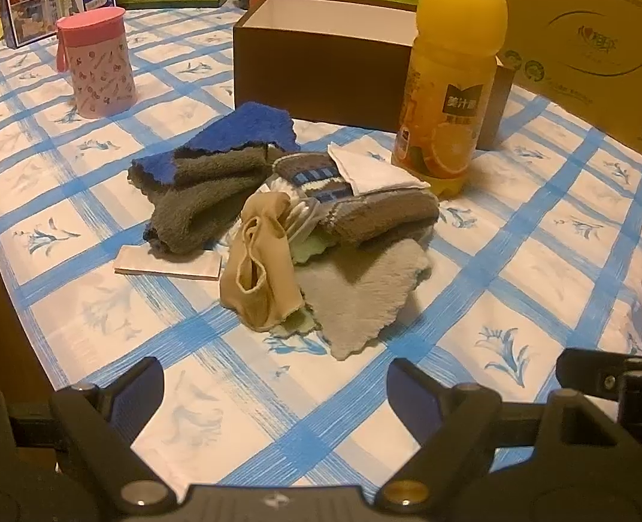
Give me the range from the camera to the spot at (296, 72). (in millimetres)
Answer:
Estimated at 499 mm.
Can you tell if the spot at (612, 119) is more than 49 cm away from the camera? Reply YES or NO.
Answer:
YES
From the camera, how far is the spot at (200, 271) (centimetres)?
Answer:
Close to 35.3 cm.
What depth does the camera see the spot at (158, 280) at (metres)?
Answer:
The depth is 0.344 m.
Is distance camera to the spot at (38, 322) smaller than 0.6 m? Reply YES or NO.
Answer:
YES
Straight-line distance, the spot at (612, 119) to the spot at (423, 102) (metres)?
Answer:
Best guess: 0.480 m.
